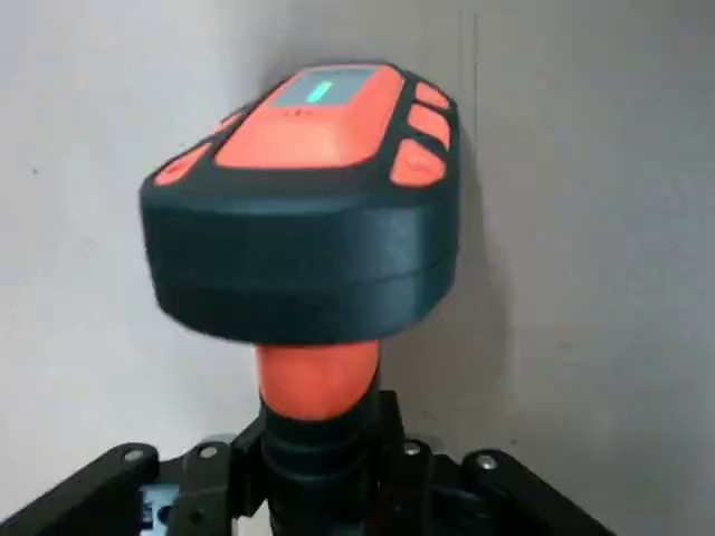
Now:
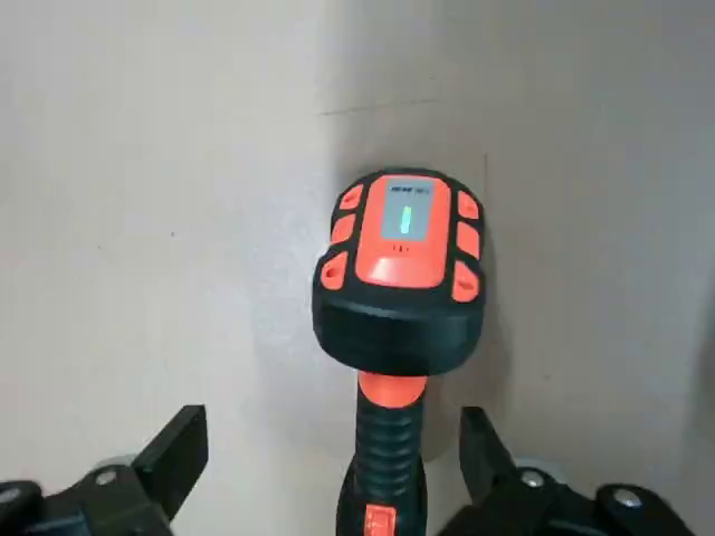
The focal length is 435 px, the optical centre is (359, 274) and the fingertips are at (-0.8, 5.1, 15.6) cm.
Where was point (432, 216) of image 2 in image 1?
[367, 88]
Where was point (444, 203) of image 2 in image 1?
[390, 83]
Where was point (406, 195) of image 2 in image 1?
[330, 76]
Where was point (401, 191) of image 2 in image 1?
[325, 74]
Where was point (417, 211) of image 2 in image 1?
[341, 85]
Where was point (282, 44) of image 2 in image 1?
out of view
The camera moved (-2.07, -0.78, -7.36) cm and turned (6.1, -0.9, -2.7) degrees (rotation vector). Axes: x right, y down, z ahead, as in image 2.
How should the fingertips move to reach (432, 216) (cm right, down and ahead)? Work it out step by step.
Match in image 1: (367, 88)
Lens distortion: small
With the camera's turn undone = (367, 88) rotated by (-6.1, 0.9, 2.7) degrees = (381, 141)
Disparity in y = 141 - 216 = -75 px
Pixels from centre = 141 - 274 = -133 px
Depth = (focal length · move down - pixels from centre · move ahead) / disparity = (435 · (-0.78) - (-133) · (-7.36)) / (-75) = (-339.3 - 978.88) / (-75) = -1318.18 / (-75) = 17.6 cm
Right of the camera = (x - centre x) · depth / focal length = (432 - 359) · 17.6 / 435 = 3.0 cm
Down from the camera = (y - centre y) · depth / focal length = (216 - 274) · 17.6 / 435 = -2.3 cm
From the fingertips = (right, down, depth) - fingertips = (3.0, -2.3, 17.6) - (-0.8, 5.1, 15.6) = (3.8, -7.4, 2.0) cm
Would closing now pinch that exact spot? no
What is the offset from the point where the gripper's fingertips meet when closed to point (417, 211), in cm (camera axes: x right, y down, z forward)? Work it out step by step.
Match in image 1: (341, 85)
Lens distortion: small
With the camera's turn undone = (341, 85) rotated by (-6.1, 0.9, 2.7) degrees = (356, 137)
Disparity in y = 137 - 211 = -74 px
Pixels from centre = 137 - 274 = -137 px
Depth = (focal length · move down - pixels from centre · move ahead) / disparity = (435 · (-0.78) - (-137) · (-7.36)) / (-74) = (-339.3 - 1008.32) / (-74) = -1347.62 / (-74) = 18.2 cm
Right of the camera = (x - centre x) · depth / focal length = (417 - 359) · 18.2 / 435 = 2.4 cm
Down from the camera = (y - centre y) · depth / focal length = (211 - 274) · 18.2 / 435 = -2.6 cm
From the fingertips = (right, down, depth) - fingertips = (2.4, -2.6, 18.2) - (-0.8, 5.1, 15.6) = (3.2, -7.7, 2.6) cm
Would closing now pinch that exact spot? no
